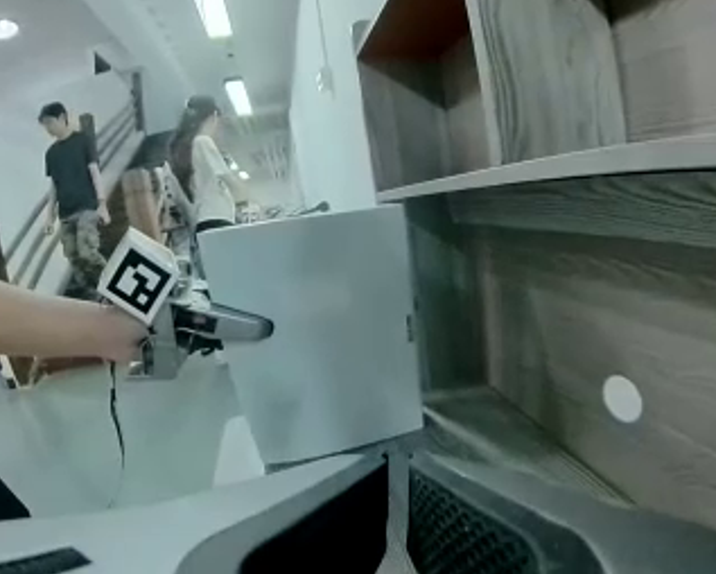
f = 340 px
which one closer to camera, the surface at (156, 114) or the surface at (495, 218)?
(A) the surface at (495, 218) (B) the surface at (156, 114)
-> A
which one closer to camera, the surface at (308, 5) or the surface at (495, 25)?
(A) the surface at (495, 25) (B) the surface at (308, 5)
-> A
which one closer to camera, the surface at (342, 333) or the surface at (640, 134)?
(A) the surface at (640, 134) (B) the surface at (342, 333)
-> A
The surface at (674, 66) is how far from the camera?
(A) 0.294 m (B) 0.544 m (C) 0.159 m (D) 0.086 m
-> C
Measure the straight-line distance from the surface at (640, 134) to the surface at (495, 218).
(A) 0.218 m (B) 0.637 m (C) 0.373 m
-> A
